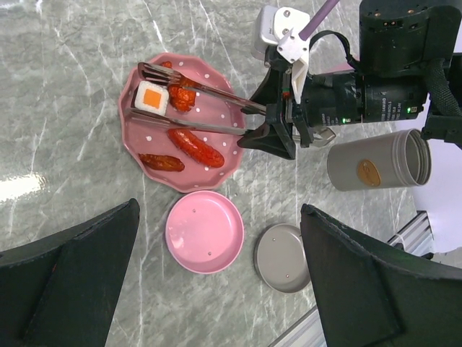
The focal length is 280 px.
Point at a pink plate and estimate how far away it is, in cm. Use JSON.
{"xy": [204, 228], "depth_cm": 40.7}
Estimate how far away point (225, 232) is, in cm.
41.7
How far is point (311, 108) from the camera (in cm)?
29.3
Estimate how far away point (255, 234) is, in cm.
47.1
